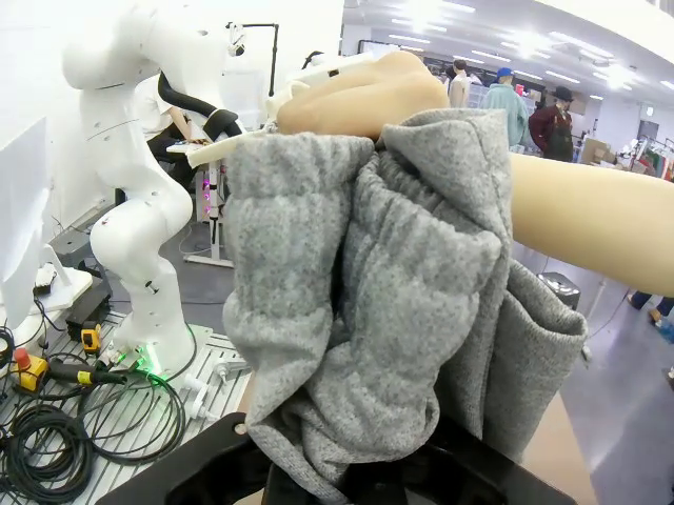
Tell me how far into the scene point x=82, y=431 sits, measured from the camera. Close to 56.0 cm.
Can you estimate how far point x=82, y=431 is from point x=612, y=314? Approximately 336.9 cm.
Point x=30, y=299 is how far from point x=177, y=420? ~43.7 cm
